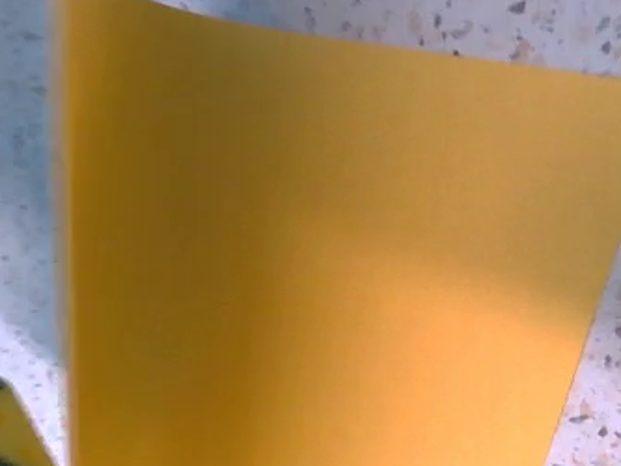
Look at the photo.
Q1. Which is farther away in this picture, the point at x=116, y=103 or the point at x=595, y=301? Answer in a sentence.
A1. Of the point at x=116, y=103 and the point at x=595, y=301, the one sitting further away is the point at x=116, y=103.

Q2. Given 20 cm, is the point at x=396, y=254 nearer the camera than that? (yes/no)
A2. yes

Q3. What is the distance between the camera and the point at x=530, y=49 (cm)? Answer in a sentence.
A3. From the viewpoint of this photo, the point at x=530, y=49 is 13.6 cm away.

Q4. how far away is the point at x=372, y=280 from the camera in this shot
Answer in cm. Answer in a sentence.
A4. The z-distance from the camera to the point at x=372, y=280 is 15.6 cm.

